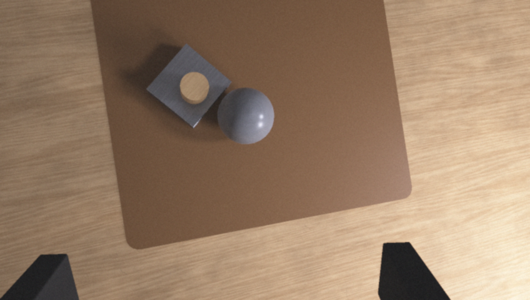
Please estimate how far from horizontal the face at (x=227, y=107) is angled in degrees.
51°
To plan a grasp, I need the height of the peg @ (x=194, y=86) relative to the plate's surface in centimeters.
2.8 cm
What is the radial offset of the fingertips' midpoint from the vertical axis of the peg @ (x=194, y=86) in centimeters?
11.6 cm
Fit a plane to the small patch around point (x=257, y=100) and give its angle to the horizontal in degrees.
29°
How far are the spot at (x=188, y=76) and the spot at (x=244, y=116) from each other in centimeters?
7.7 cm
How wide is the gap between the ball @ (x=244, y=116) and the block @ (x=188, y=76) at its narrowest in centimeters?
0.7 cm
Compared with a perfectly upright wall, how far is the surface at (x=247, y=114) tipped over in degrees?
82°
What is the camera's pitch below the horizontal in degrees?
78°
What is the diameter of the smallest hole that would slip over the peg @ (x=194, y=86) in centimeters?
3.2 cm
